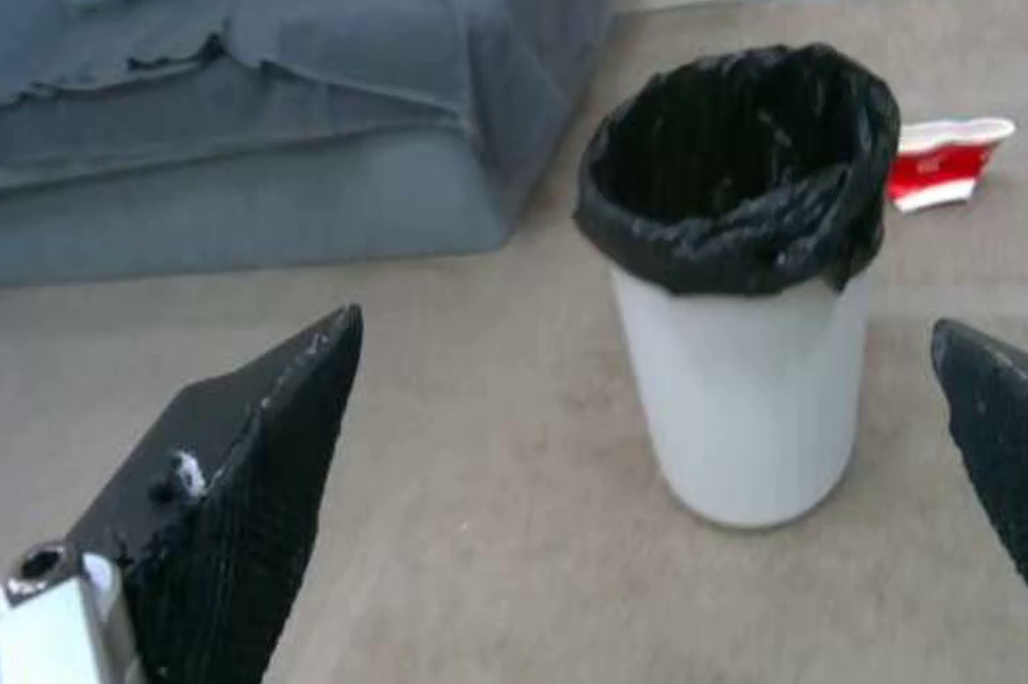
Operator: Measure the width of the trash bin from the image.
a: 651 mm
b: 360 mm
c: 110 mm
d: 199 mm
Robot: d
